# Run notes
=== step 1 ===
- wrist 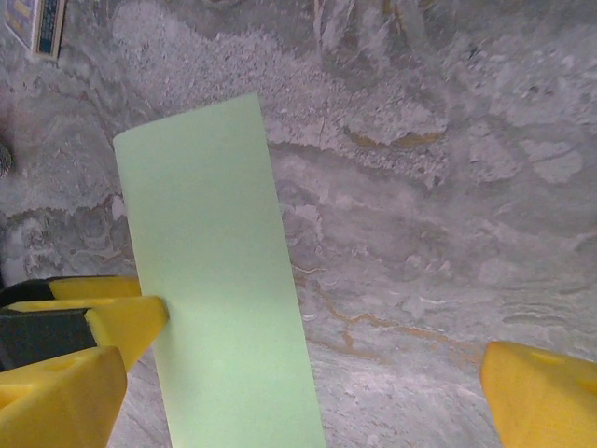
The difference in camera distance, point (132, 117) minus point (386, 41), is 10.4 centimetres.
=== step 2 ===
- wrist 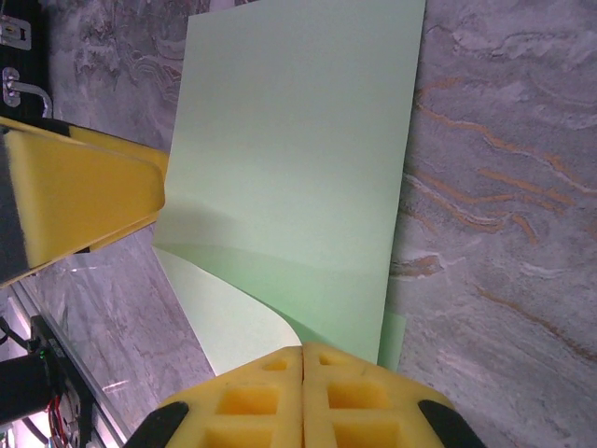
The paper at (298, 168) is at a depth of 13.5 centimetres.
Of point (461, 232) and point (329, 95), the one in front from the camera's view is point (461, 232).
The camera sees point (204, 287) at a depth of 14.5 centimetres.
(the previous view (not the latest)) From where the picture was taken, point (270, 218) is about 17.3 centimetres away.
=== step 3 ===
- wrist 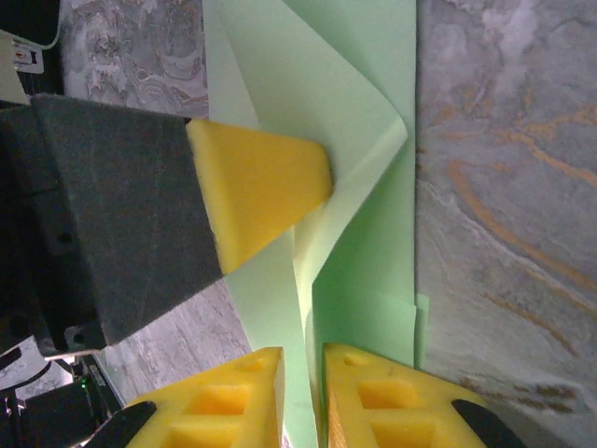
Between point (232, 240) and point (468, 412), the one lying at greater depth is point (232, 240).
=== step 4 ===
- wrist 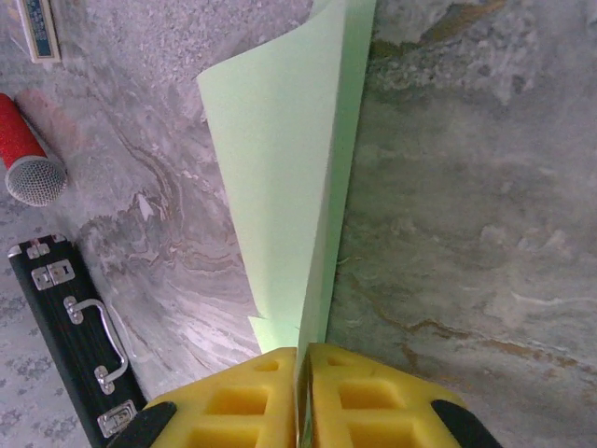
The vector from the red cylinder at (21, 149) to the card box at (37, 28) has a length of 18.3 centimetres.
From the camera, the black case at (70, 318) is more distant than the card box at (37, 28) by 19.6 centimetres.
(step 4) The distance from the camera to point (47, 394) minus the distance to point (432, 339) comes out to 52.6 centimetres.
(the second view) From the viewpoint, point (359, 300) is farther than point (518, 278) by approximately 2.9 centimetres.
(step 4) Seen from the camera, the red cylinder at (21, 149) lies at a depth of 38.1 centimetres.
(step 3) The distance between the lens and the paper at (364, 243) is 9.9 centimetres.
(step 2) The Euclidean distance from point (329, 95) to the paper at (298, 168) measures 2.8 centimetres.
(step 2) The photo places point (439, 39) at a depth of 10.3 centimetres.
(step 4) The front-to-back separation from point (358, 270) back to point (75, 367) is 32.4 centimetres.
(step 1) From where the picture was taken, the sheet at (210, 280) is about 18.4 centimetres away.
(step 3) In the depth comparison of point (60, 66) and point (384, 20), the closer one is point (384, 20).
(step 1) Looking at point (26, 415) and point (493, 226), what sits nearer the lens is point (26, 415).
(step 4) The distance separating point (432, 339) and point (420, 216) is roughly 3.6 centimetres.
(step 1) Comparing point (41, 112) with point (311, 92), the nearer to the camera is point (311, 92).
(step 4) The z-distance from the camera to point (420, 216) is 9.1 centimetres.
